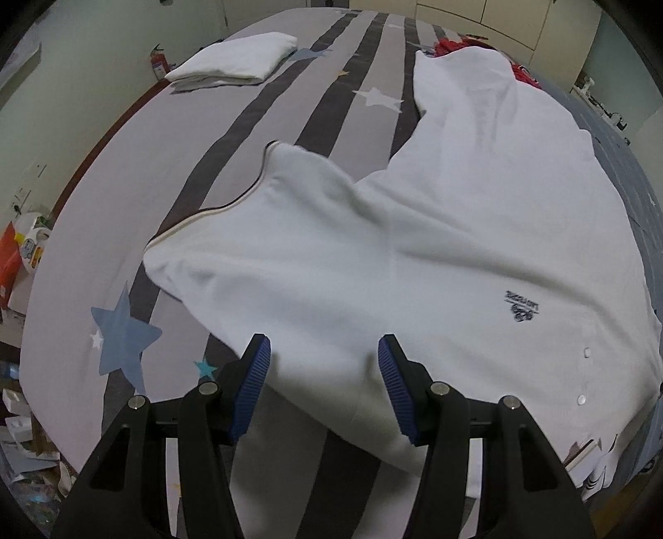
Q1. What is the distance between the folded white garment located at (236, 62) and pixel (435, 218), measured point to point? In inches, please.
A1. 16.3 in

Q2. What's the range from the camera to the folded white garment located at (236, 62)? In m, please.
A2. 0.309 m

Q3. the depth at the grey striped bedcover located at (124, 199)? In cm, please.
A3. 24.1 cm

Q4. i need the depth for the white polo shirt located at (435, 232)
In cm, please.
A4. 18.9 cm

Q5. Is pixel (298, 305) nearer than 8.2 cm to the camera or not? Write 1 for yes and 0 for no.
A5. 0

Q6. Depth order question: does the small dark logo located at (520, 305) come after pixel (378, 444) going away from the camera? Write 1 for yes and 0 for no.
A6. 1

